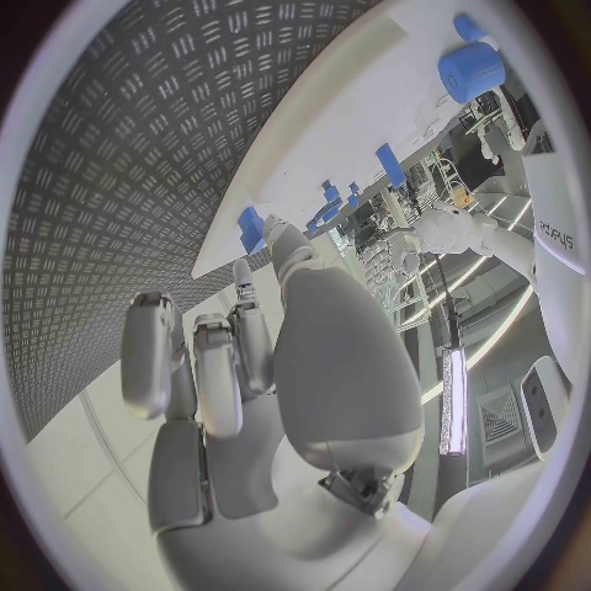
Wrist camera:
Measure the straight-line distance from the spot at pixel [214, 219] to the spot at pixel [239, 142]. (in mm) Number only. 54
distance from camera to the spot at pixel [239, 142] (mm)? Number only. 69
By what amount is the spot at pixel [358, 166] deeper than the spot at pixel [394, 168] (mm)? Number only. 24
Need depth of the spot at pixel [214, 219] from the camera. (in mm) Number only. 111
